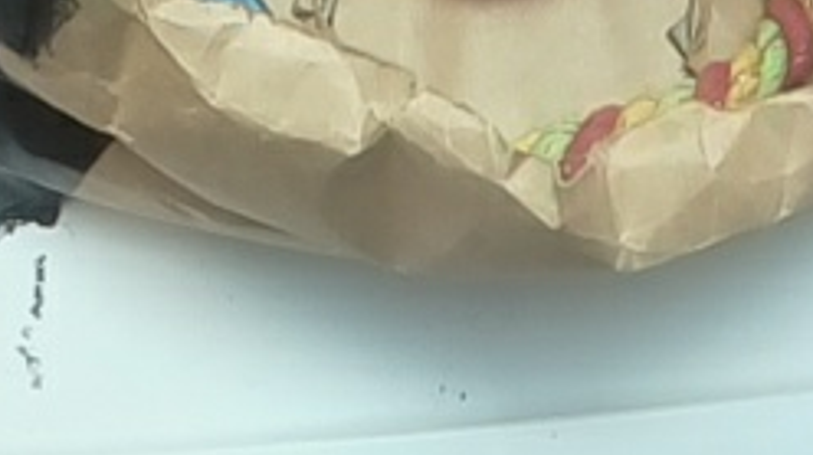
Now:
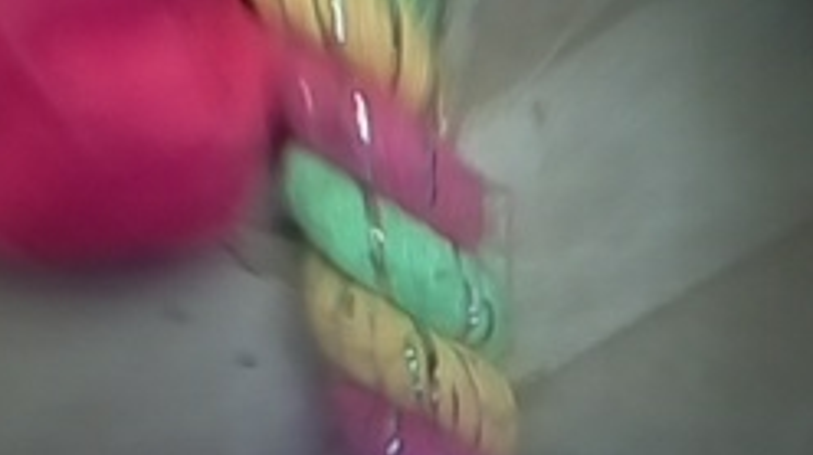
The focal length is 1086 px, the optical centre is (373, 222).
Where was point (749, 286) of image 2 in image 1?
out of view
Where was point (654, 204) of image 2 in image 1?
out of view
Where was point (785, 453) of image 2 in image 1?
out of view
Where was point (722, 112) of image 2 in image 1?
out of view
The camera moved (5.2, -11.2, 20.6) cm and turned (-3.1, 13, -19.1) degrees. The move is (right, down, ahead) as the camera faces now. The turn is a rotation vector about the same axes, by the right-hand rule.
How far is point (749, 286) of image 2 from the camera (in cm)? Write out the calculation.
Match in image 1: out of view, so can't triangulate
Depth ≈ 11.7 cm
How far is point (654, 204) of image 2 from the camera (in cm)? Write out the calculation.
Match in image 1: out of view, so can't triangulate
Depth ≈ 11.5 cm
